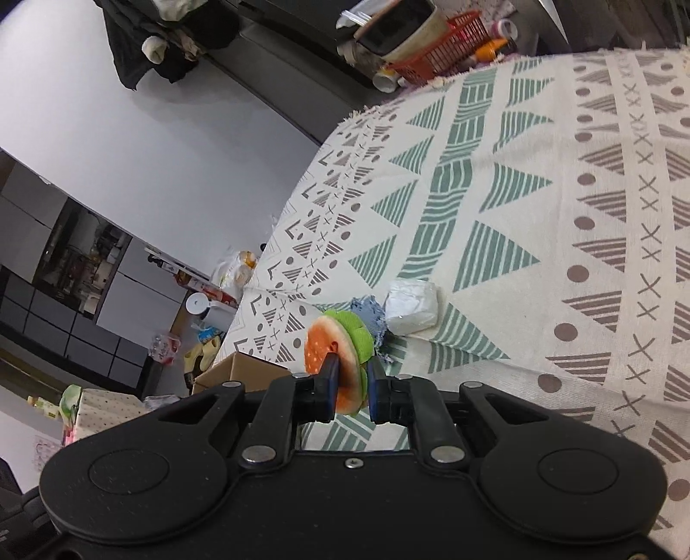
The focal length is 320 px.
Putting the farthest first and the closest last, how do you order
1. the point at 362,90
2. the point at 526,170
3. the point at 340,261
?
the point at 362,90 → the point at 340,261 → the point at 526,170

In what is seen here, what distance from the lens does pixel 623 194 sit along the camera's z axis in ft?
0.596

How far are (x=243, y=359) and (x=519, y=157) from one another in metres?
0.353

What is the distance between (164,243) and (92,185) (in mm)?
442

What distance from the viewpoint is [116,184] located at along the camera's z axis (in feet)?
3.426

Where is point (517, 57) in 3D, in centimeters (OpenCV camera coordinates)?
(24.3, -33.6, 34.5)

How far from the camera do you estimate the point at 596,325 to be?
17.0 centimetres

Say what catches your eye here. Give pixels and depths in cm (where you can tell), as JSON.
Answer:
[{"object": "white soft block", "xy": [412, 306], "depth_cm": 25.2}, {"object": "denim pouch", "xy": [369, 317]}]

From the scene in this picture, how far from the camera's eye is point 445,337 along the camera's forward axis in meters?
0.246

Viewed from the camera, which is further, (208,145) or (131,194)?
(208,145)

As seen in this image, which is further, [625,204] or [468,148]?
[468,148]

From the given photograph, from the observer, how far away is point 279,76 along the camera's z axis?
3.904 ft

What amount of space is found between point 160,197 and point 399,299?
1.332 m

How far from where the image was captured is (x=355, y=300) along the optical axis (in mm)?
307

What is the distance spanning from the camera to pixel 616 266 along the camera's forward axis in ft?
0.567

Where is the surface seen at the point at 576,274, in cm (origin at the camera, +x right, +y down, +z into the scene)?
(16.1, -0.6, 19.3)

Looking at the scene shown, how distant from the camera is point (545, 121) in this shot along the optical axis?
25.4 centimetres

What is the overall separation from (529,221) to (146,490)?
28.3cm
